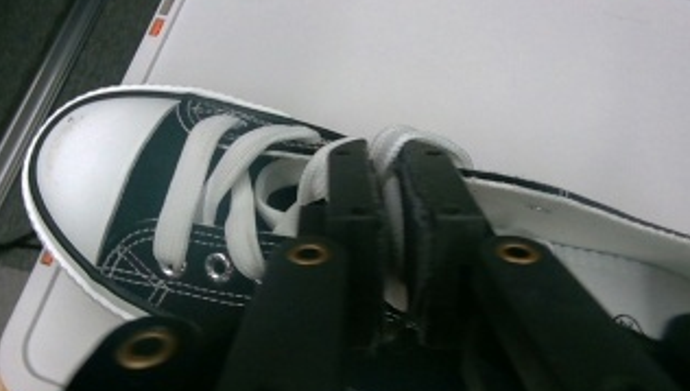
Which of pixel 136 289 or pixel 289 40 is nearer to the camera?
pixel 136 289

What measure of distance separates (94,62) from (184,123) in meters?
1.27

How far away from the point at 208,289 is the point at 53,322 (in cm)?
9.8

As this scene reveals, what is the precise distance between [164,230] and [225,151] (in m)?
0.03

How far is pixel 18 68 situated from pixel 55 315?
4.372 ft

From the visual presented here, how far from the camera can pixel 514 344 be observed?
0.06 meters

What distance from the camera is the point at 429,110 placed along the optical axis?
0.645 feet

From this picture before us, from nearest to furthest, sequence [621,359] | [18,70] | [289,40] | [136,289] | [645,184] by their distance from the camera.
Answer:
[621,359]
[136,289]
[645,184]
[289,40]
[18,70]

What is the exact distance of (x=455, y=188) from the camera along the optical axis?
0.10 metres

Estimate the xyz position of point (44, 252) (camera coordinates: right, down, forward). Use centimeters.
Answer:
(-12.2, 2.3, 19.3)

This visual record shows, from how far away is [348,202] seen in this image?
0.300ft

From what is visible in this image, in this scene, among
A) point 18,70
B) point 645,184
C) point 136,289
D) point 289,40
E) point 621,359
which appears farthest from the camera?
point 18,70

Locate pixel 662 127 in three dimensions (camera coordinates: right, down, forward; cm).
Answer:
(12.6, -2.7, 18.4)

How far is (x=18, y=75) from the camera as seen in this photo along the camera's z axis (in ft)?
4.02

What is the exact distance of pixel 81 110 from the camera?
6.85 inches

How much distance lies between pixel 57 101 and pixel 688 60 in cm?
134.2

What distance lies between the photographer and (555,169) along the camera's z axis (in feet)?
0.60

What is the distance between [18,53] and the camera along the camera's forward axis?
1245 mm

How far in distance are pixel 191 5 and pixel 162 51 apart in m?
0.03

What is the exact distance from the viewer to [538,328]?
2.38 inches

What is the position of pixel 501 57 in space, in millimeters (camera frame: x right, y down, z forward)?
(66, -58, 200)

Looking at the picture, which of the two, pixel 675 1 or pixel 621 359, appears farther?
pixel 675 1

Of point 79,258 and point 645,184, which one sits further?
point 645,184
